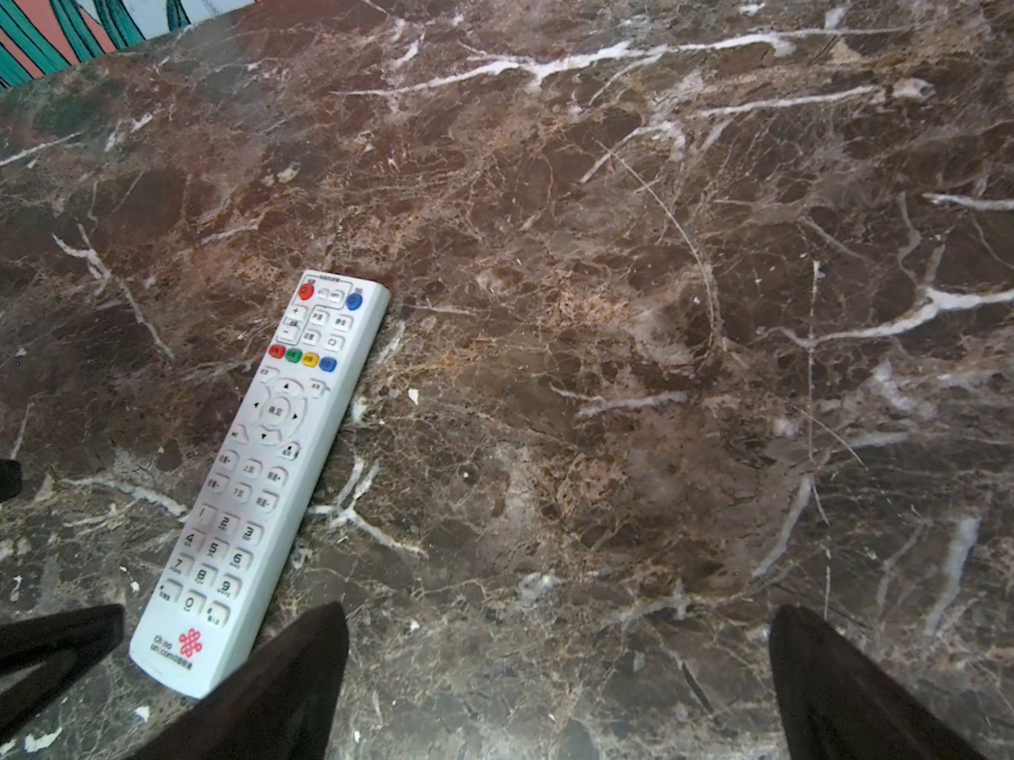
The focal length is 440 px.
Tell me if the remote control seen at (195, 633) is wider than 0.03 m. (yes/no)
yes

